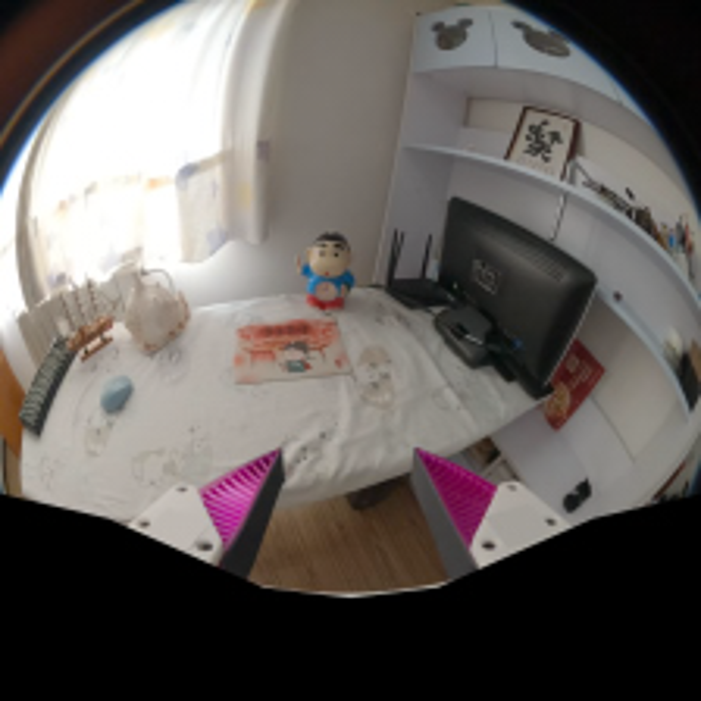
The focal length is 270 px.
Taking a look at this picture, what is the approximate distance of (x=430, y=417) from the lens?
0.539 metres

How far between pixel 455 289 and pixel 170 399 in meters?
0.825

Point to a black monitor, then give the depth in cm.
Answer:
[511,289], 55.8 cm

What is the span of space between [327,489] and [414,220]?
1007mm

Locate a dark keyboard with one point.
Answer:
(48, 383)

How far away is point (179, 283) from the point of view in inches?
33.18

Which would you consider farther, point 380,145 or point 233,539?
point 380,145

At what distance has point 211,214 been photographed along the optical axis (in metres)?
0.666

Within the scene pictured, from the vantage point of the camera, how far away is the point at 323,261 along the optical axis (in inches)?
26.36

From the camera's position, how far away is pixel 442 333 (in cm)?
74.6

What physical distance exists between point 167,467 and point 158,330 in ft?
1.127

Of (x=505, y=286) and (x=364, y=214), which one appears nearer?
(x=505, y=286)

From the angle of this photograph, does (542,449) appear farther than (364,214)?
No

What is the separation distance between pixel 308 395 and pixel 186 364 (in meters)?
0.296

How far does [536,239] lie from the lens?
457 mm

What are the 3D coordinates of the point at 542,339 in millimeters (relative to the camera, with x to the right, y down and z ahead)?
(441, -23, 515)

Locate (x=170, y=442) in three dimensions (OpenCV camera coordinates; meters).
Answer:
(-0.327, 0.169, 0.395)

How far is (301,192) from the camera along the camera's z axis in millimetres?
821

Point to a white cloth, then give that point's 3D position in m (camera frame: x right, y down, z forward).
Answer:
(220, 433), at (-0.234, 0.151, 0.437)

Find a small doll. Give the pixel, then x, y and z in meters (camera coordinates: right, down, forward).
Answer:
[327,270], at (-0.061, -0.201, 0.680)

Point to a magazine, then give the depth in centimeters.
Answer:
(292, 348), 63.8 centimeters

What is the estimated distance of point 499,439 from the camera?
27.30 inches

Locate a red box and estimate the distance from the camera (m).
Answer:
(574, 383), 0.641 m
